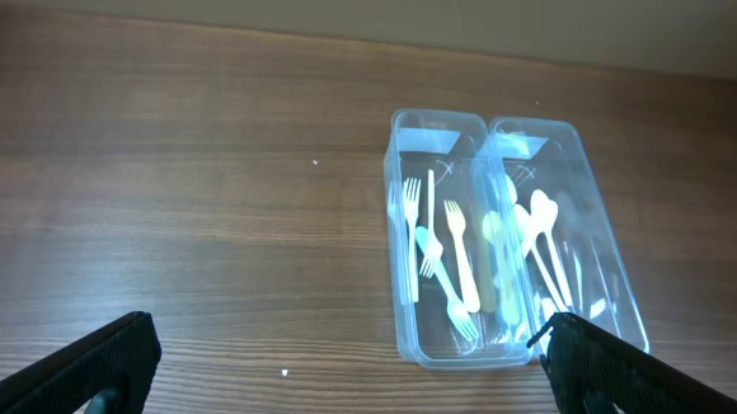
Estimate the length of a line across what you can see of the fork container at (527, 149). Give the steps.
Physical span ≈ 31.4 cm
Edges: (503, 118), (524, 364)
Span in the image = √((524 - 503)² + (364 - 118)²) = 247 px
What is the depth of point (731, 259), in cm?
63.1
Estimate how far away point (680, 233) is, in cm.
64.1
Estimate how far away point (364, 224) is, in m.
0.566
